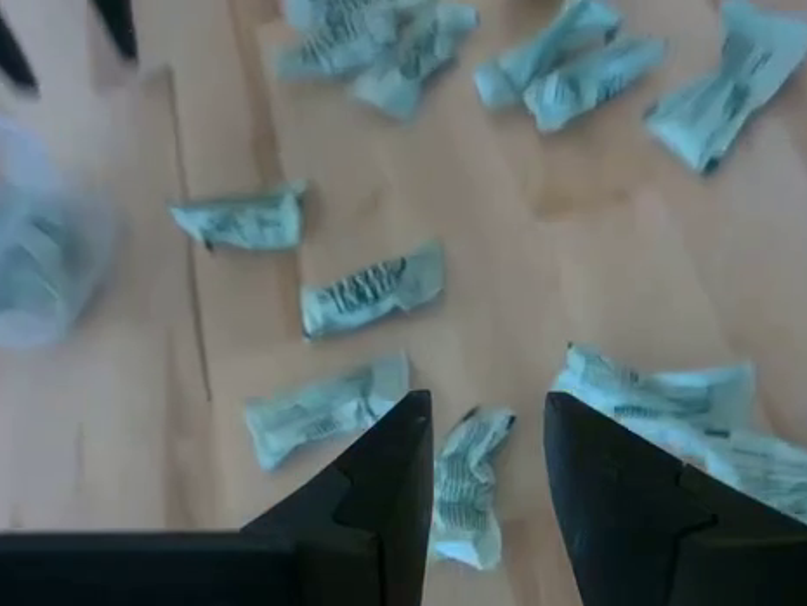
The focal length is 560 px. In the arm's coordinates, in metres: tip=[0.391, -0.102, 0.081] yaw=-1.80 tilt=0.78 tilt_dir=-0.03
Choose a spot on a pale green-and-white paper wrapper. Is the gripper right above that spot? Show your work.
Pale green-and-white paper wrapper: pixel (465, 539)
Going straight down, the gripper lands at: (518, 469)
Offset right in the image ≈ -0.016 m
Offset up in the image ≈ -0.020 m
Image right, in the arm's axes = (cos(yaw), sin(yaw)) = (cos(-1.80), sin(-1.80)) = (-0.227, -0.974)
Image up, in the arm's axes = (-sin(yaw), cos(yaw)) = (0.974, -0.227)
Move = offset right × image right + offset up × image up = -0.016 × (-0.227, -0.974) + (-0.020) × (0.974, -0.227) = (-0.016, 0.020) m
Goal = tip + move = (0.391, -0.102) + (-0.016, 0.020) = (0.375, -0.082) m
Distance to move = √((-0.016)² + 0.020²) = 0.026 m
Lined up (within 0.02 m)? 0.026 ≥ 0.02, so no
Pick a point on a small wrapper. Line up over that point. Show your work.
Small wrapper: pixel (396, 285)
Going straight down, the gripper lands at: (518, 469)
Offset right in the image ≈ -0.036 m
Offset up in the image ≈ 0.059 m
Image right, in the arm's axes = (cos(yaw), sin(yaw)) = (cos(-1.80), sin(-1.80)) = (-0.227, -0.974)
Image up, in the arm's axes = (-sin(yaw), cos(yaw)) = (0.974, -0.227)
Move = offset right × image right + offset up × image up = -0.036 × (-0.227, -0.974) + 0.059 × (0.974, -0.227) = (0.066, 0.022) m
Goal = tip + move = (0.391, -0.102) + (0.066, 0.022) = (0.457, -0.080) m
Distance to move = √(0.066² + 0.022²) = 0.070 m
Lined up to begin with (within 0.02 m)? 0.070 ≥ 0.02, so no
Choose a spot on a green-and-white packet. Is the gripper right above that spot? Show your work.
Green-and-white packet: pixel (335, 407)
Going straight down, the gripper lands at: (518, 469)
Offset right in the image ≈ -0.057 m
Offset up in the image ≈ 0.021 m
Image right, in the arm's axes = (cos(yaw), sin(yaw)) = (cos(-1.80), sin(-1.80)) = (-0.227, -0.974)
Image up, in the arm's axes = (-sin(yaw), cos(yaw)) = (0.974, -0.227)
Move = offset right × image right + offset up × image up = -0.057 × (-0.227, -0.974) + 0.021 × (0.974, -0.227) = (0.033, 0.051) m
Goal = tip + move = (0.391, -0.102) + (0.033, 0.051) = (0.424, -0.051) m
Distance to move = √(0.033² + 0.051²) = 0.061 m
Lined up (within 0.02 m)? 0.061 ≥ 0.02, so no
